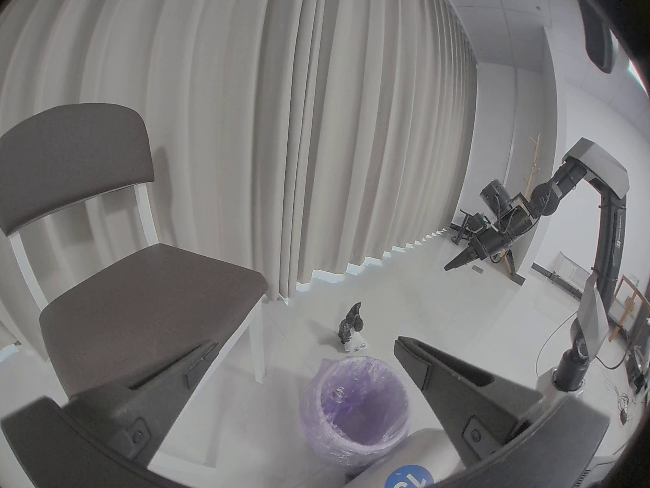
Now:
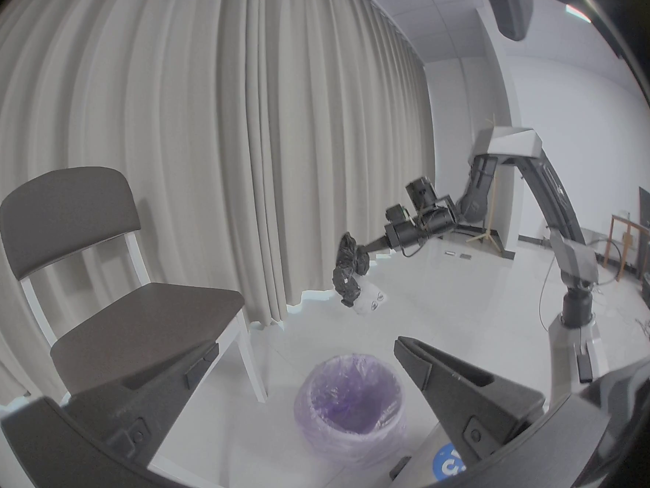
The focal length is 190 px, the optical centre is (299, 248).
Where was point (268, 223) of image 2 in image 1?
[296, 194]
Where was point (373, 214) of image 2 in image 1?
[400, 204]
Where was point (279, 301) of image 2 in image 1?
[290, 278]
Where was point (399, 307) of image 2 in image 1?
[408, 307]
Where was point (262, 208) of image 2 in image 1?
[293, 177]
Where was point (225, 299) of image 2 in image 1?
[243, 281]
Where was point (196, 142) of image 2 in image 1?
[231, 89]
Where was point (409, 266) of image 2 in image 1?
[421, 264]
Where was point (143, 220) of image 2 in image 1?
[158, 171]
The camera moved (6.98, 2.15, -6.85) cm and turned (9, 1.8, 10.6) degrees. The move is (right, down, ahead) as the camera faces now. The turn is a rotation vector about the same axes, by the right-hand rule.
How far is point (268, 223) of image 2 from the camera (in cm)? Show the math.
In image 1: (296, 194)
Lens distortion: small
With the camera's turn undone = (296, 194) rotated by (-9, -1.8, -10.6) degrees = (283, 227)
Parallax in x = 283 - 268 = 15 px
Pixels from centre = 283 - 299 = -16 px
Depth = (focal length * move right - pixels from centre * move ahead) / parallax = (190 * 6.98 - (-16) * (-6.85)) / 15 = (1326.2 - 109.6) / 15 = 1216.6 / 15 = 81.1 cm
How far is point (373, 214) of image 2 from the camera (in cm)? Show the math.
In image 1: (400, 204)
Lens distortion: too large to triangulate
Depth by eye: about 143.7 cm
